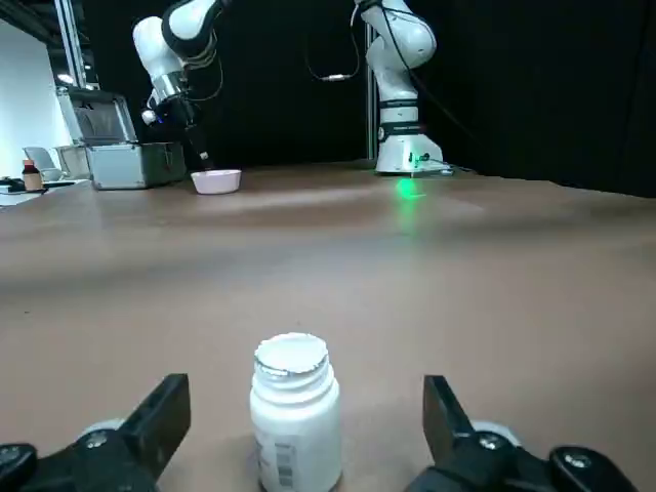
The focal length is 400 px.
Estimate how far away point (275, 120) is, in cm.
171.5
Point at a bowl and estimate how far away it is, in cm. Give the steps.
Location: (221, 181)
Opposite edges: (194, 183), (239, 181)
Apparent size = √((239 - 194)² + (183 - 181)²) = 45 px
Real size ≈ 10.5 cm
Depth = focal length × real size / apparent size = 400 × 10.5 / 45 = 93.3 cm
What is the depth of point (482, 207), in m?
0.653
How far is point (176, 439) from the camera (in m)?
0.132
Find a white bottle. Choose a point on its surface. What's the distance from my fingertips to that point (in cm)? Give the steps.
Where the fingertips would meet: pixel (308, 380), depth ≈ 15.6 cm
White bottle: pixel (294, 394), depth ≈ 13.7 cm
Ahead = object depth - fingertip depth = 13.7 - 15.6 = -1.9 cm
Right of the fingertips ≈ -0.4 cm
Down from the fingertips ≈ -0.1 cm
Total distance = √(ahead² + right² + down²) = √((-1.9)² + (-0.4)² + (-0.1)²) = 1.9 cm
